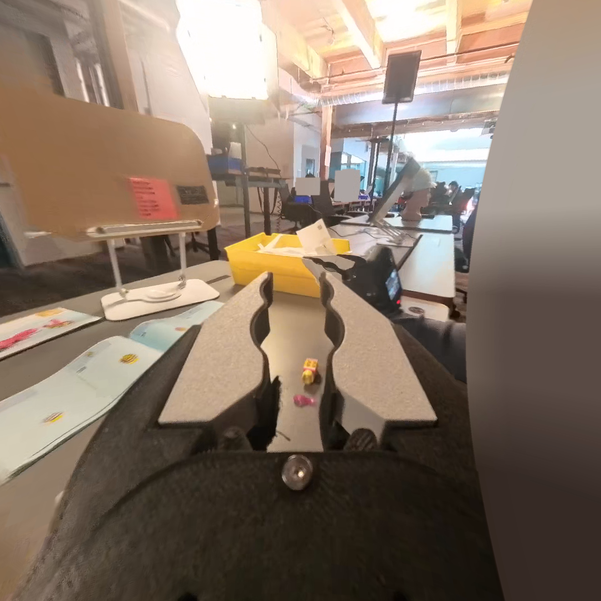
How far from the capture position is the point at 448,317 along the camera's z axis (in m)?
0.545

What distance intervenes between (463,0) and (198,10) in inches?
201.10

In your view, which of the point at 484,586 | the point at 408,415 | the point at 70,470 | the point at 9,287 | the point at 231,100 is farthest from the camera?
the point at 9,287

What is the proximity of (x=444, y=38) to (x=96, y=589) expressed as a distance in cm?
658.7

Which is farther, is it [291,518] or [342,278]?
[342,278]

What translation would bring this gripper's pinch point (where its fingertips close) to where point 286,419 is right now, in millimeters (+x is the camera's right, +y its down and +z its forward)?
(-16, 152, 138)

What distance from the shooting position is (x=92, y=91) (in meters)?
3.270

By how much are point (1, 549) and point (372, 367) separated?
0.983ft

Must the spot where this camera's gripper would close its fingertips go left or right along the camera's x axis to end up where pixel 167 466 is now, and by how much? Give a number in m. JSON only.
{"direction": "left", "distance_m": 0.029}

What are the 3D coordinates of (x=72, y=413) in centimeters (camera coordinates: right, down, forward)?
(-25.9, 12.8, 28.6)

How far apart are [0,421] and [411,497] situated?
42.3 cm

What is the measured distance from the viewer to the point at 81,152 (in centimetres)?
44.1

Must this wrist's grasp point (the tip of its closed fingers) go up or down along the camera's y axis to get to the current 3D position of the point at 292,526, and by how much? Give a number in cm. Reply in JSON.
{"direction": "down", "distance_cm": 5.4}

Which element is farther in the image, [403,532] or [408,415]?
[408,415]

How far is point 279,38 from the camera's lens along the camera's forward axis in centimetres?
398.1

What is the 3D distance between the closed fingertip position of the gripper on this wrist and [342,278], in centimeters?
32.6

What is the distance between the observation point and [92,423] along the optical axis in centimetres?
27.7

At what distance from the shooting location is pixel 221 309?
0.339ft

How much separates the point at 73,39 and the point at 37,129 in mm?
4442

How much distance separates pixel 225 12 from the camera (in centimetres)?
63.6

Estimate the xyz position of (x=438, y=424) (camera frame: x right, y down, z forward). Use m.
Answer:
(0.034, 0.031, 0.063)

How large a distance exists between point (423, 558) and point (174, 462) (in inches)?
1.96

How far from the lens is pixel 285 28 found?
4023 mm

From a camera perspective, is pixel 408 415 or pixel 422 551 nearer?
pixel 422 551

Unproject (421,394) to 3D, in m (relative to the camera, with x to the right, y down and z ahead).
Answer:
(0.033, 0.026, 0.070)

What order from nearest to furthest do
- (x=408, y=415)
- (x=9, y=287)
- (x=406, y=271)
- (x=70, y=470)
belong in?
(x=408, y=415) → (x=70, y=470) → (x=406, y=271) → (x=9, y=287)

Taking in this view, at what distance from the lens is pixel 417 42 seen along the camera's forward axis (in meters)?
4.484
